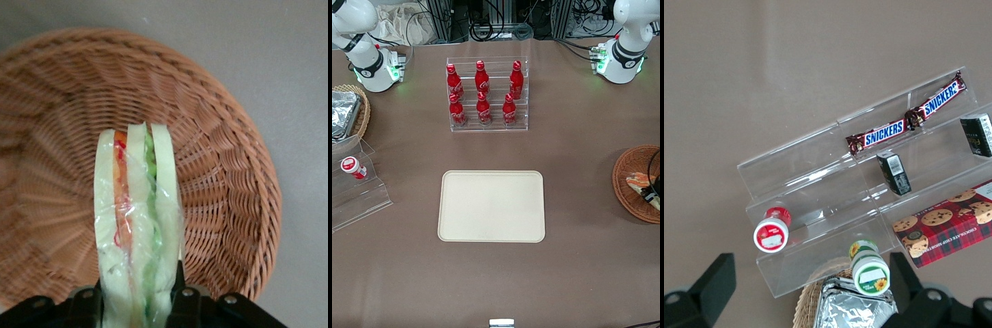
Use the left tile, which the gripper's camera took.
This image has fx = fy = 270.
How far does the sandwich seen at (138, 218) lie from the point of view of this shot in centimeters?
=> ~11.9 cm
Find the distance between the basket seen at (33, 136) and the surface at (208, 165). Give it in centimeters.
=> ~16.8 cm
Looking at this photo, what's the depth of the basket seen at (33, 136) in centimeters?
=> ~26.0 cm
how far behind the surface at (99, 300), depth-wise, is the surface at (233, 116) in centimeters?
=> ~7.5 cm
Give an estimate of the distance between the sandwich seen at (138, 218) and the surface at (190, 252). Give it in centimeters.
=> ~15.0 cm
Can you estimate how far the surface at (287, 236) is from the surface at (99, 300) in centimeters?
=> ~20.0 cm
